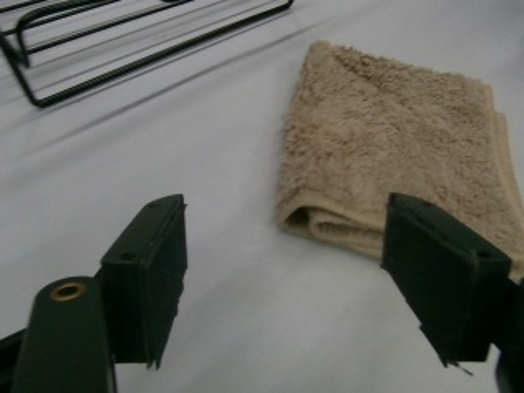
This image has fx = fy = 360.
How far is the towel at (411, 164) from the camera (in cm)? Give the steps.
Physical size ≈ 13.0 cm
Edge pixels: (286, 134), (518, 190)
Size in pixels = √((518 - 286)² + (190 - 134)²) = 239 px
Distance from the camera = focal length × physical size / size in pixels = 360 × 13.0 / 239 = 19.6 cm
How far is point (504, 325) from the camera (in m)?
0.07
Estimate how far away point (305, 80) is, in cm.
20.8
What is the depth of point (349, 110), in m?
0.20
